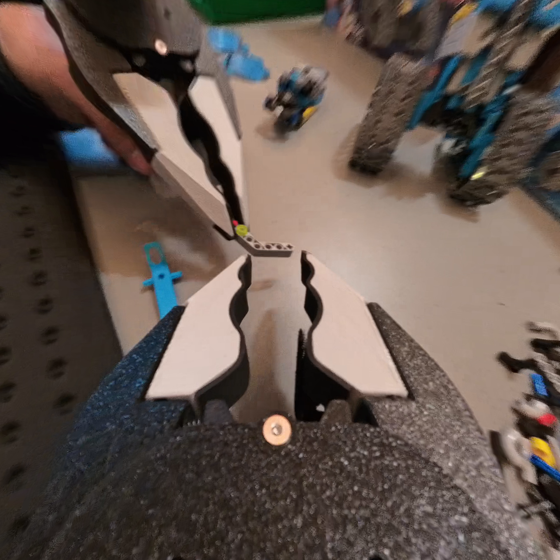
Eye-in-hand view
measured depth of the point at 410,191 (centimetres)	26
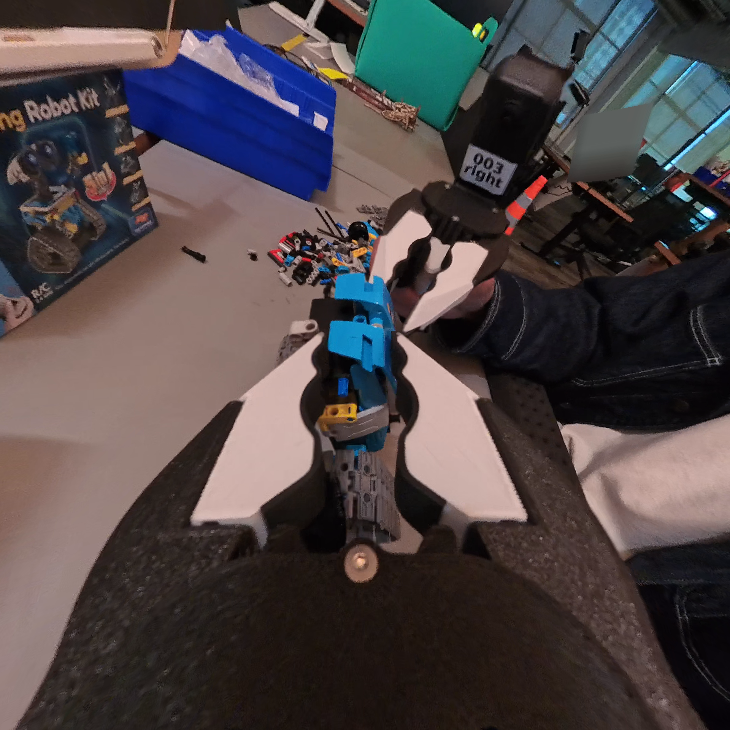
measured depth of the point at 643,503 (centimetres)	36
